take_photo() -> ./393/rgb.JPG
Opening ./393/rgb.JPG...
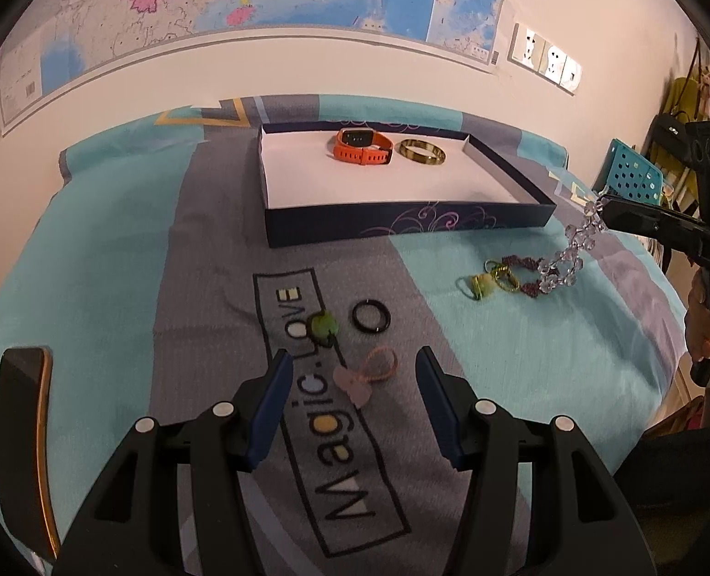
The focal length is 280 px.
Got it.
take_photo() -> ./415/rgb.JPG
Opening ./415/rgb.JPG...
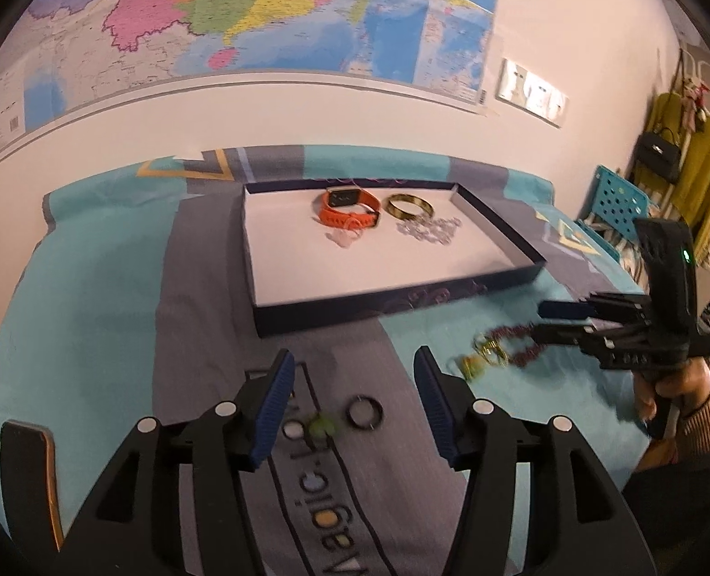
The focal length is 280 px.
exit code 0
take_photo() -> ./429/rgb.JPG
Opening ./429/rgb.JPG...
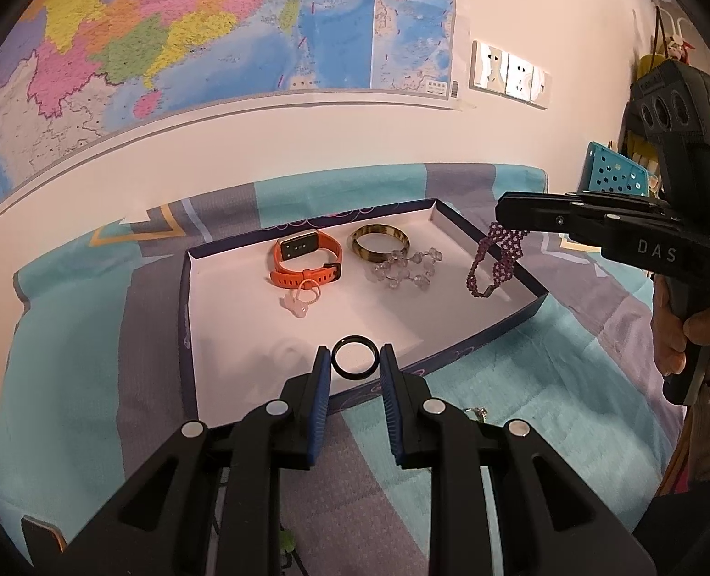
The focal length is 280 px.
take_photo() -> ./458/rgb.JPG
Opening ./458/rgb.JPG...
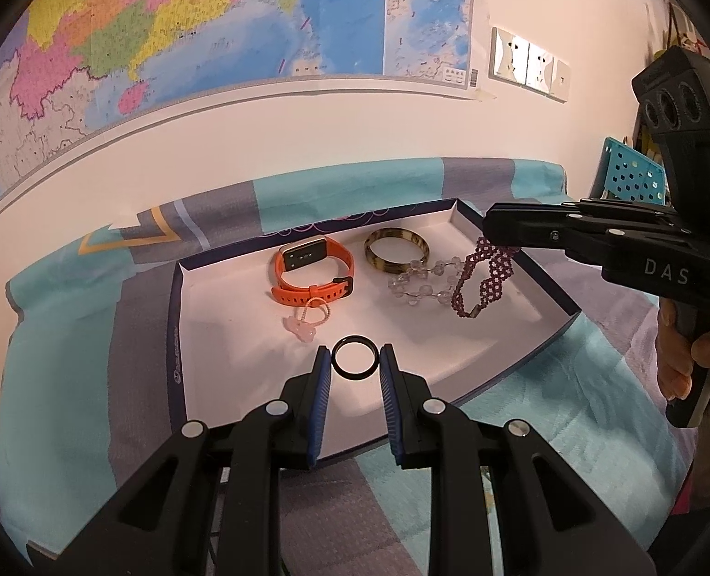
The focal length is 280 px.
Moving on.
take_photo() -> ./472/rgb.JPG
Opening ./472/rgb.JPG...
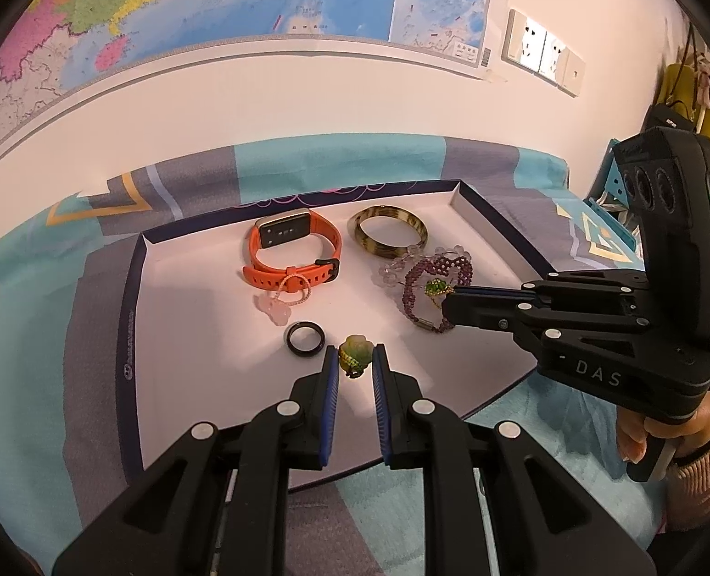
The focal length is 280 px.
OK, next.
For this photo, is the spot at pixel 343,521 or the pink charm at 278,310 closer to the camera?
The spot at pixel 343,521
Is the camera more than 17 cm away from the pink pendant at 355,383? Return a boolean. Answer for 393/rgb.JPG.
False
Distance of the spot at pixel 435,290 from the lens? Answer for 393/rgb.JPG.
Around 18.3 cm
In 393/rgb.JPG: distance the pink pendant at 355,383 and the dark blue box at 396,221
Around 12.1 cm
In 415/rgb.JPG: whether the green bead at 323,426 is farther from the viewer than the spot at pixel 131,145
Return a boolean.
False
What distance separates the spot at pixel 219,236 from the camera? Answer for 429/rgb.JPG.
Around 33.0 cm
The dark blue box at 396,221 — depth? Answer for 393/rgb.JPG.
Around 20.1 cm
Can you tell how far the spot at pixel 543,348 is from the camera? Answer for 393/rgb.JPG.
Around 16.3 cm
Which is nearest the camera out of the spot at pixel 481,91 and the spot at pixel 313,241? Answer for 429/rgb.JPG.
The spot at pixel 313,241
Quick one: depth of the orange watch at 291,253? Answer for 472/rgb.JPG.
Around 20.5 cm
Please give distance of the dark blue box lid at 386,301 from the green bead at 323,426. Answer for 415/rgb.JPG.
Around 9.7 cm
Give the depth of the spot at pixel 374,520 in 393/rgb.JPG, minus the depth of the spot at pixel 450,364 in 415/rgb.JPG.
-9.9 cm
